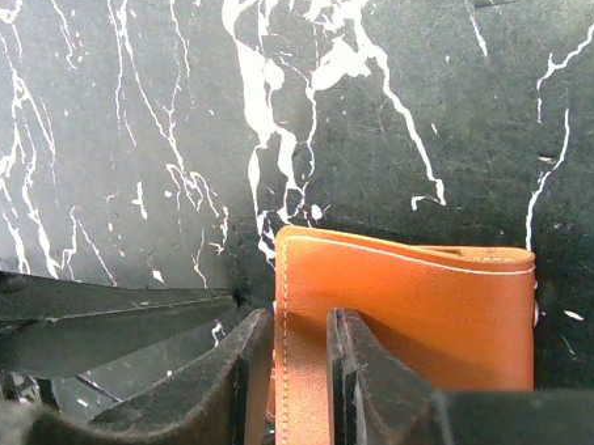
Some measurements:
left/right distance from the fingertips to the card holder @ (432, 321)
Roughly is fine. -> Right 35 mm.
